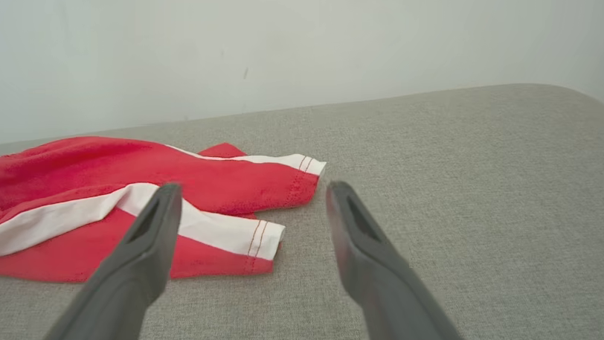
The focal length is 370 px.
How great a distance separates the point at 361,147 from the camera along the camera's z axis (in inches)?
13.93

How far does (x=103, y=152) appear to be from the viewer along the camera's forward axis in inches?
12.38

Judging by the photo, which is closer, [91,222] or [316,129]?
[91,222]

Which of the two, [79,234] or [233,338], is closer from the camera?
[233,338]

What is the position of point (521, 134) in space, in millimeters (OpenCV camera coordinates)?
(208, -34, 364)

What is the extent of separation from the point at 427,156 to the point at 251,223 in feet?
0.598

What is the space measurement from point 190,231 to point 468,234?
0.622ft

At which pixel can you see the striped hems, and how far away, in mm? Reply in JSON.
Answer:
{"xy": [266, 236], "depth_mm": 226}

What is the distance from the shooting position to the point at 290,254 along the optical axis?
0.829 ft

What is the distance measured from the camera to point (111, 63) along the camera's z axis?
0.547m

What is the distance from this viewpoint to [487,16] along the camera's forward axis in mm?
550

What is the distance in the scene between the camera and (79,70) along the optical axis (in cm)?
55.0

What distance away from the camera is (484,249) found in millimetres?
253

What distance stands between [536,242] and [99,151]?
13.75 inches

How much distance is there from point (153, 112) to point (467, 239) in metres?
0.520

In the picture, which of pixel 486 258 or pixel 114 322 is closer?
pixel 114 322

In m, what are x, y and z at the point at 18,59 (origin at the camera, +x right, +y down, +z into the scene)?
(-0.459, -0.179, 0.532)

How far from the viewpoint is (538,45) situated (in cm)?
58.0
